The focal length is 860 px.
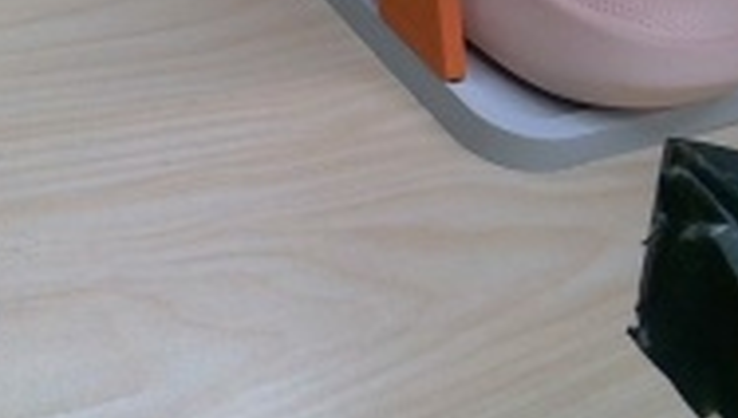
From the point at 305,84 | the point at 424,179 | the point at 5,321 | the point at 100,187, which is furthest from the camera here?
the point at 305,84

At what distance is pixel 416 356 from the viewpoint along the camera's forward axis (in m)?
0.195

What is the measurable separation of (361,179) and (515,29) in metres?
0.065

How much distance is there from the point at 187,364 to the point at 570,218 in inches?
4.47

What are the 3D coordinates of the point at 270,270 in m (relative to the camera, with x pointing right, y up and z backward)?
(-0.024, -0.014, -0.203)

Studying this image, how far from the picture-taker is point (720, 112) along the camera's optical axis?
0.282 meters

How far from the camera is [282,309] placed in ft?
0.642

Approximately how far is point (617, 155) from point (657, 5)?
4.4cm

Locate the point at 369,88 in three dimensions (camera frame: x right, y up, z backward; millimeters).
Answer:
(-1, 37, -264)

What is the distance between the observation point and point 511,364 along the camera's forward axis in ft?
0.653

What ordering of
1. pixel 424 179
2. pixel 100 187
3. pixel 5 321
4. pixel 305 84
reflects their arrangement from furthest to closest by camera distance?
pixel 305 84
pixel 424 179
pixel 100 187
pixel 5 321

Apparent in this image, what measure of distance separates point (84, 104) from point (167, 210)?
0.047m

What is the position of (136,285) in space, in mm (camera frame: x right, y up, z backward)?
(-53, -18, -191)

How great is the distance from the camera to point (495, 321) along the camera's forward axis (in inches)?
8.17

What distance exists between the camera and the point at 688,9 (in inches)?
10.01

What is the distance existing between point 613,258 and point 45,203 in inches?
5.69

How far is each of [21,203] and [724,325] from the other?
163 mm

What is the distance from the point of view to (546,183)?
249 mm

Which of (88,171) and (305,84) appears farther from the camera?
(305,84)

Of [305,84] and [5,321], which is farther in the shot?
[305,84]

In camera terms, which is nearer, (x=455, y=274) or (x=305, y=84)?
(x=455, y=274)

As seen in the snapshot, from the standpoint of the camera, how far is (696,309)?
93 millimetres

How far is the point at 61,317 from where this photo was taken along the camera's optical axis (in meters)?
0.180
